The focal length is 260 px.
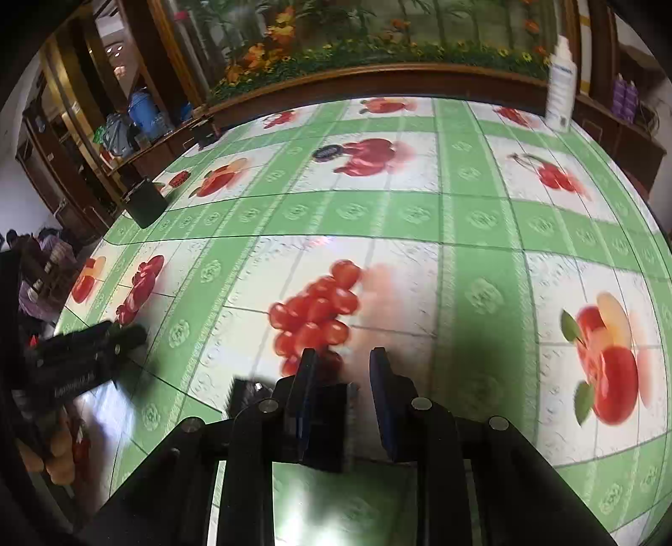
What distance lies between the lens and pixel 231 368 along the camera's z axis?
0.459 feet

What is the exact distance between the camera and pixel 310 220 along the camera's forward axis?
0.672ft

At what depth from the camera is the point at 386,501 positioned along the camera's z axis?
0.265 ft

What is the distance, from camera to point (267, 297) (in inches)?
6.55

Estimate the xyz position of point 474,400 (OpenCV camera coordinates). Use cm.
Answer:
(6.6, 6.0, 10.0)

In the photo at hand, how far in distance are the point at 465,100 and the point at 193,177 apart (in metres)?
0.472

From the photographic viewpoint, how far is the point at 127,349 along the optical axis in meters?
0.146

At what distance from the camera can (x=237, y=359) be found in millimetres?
142

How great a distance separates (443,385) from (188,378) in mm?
154

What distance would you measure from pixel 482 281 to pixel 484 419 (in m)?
0.080

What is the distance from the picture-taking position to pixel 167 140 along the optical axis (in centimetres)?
103.8

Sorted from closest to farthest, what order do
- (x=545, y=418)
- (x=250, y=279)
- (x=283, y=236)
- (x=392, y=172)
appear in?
(x=545, y=418) → (x=250, y=279) → (x=283, y=236) → (x=392, y=172)

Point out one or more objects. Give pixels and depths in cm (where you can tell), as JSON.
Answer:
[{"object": "small dark round snack", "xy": [327, 152], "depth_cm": 27.5}, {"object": "white bottle", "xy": [560, 89]}, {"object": "dark purple snack packet", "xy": [326, 414], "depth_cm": 10.7}]

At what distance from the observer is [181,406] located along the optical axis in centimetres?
12.9

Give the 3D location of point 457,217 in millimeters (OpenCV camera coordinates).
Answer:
(89, -42, 174)

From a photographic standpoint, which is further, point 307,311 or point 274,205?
point 274,205

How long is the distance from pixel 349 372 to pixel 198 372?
99mm

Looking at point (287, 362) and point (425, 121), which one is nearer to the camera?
point (287, 362)
